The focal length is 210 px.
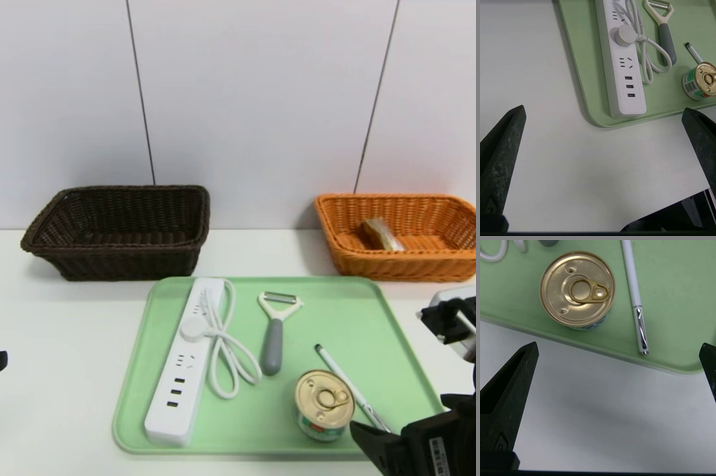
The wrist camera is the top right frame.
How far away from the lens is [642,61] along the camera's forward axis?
0.351 metres

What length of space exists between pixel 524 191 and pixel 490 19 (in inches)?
9.68

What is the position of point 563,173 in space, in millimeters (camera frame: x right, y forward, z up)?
(-48, 288, -77)

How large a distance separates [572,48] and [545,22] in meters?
0.063

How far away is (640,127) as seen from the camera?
35.4 centimetres

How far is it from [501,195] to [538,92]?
0.755 feet

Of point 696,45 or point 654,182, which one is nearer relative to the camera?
point 654,182

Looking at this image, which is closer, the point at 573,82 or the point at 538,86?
the point at 538,86

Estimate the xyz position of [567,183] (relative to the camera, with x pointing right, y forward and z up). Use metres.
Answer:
(-0.042, 0.287, -0.090)

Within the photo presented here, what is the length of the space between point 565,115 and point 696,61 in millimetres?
303

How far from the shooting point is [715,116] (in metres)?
0.429

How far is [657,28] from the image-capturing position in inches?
16.54

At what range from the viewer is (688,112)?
0.404 ft

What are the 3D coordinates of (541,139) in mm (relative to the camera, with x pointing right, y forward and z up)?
(-78, 287, -29)

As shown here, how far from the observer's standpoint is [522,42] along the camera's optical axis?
12.13 inches

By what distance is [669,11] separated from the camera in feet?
1.433

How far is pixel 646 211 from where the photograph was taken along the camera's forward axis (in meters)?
0.324

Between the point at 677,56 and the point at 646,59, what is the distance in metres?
0.090

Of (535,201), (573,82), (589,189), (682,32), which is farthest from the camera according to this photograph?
(682,32)

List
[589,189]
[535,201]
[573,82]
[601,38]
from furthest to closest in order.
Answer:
[601,38], [573,82], [589,189], [535,201]

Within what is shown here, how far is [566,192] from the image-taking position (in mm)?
284

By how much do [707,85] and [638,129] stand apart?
0.511ft
